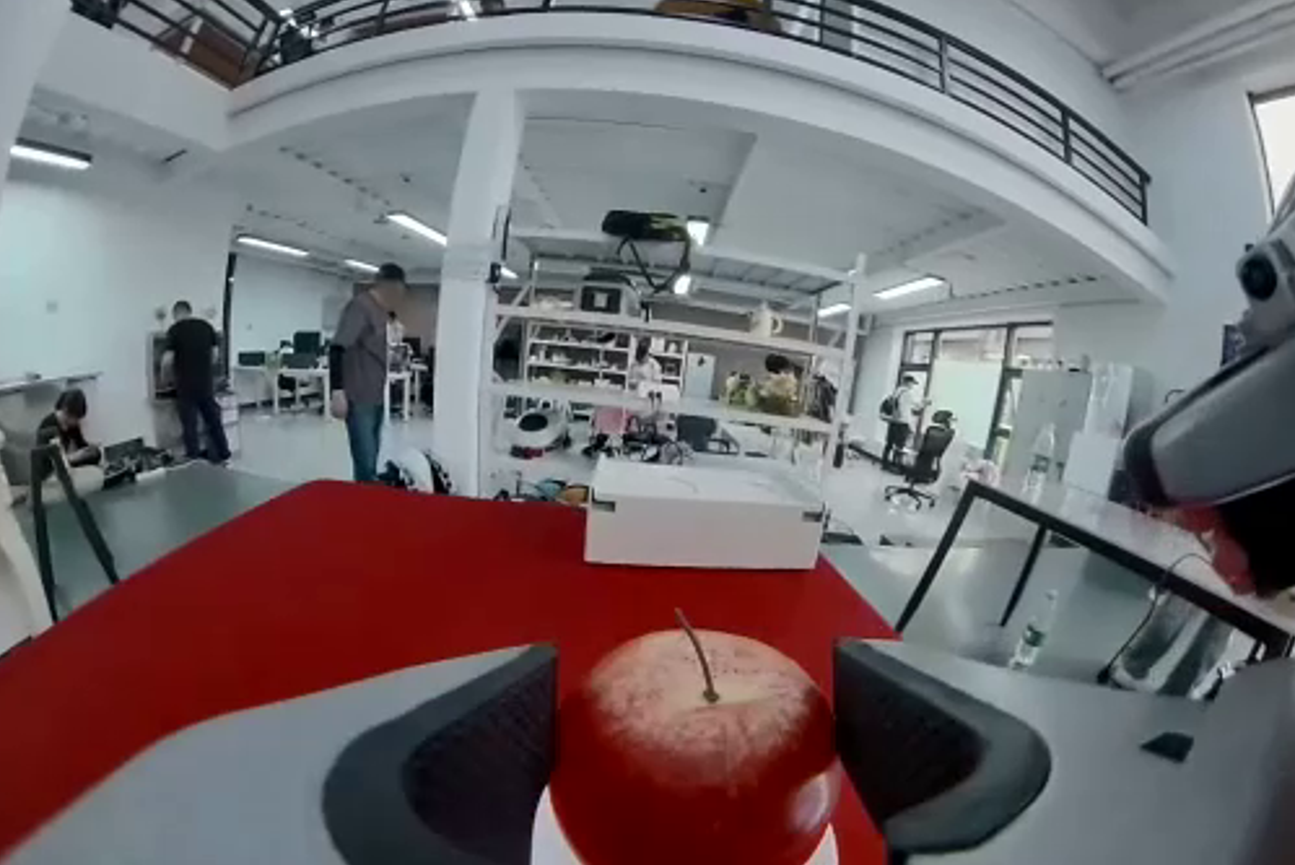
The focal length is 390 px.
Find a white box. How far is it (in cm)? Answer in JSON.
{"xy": [738, 518], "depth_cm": 39.2}
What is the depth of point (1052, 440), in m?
1.05
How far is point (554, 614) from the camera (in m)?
0.30
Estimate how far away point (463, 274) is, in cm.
173.5
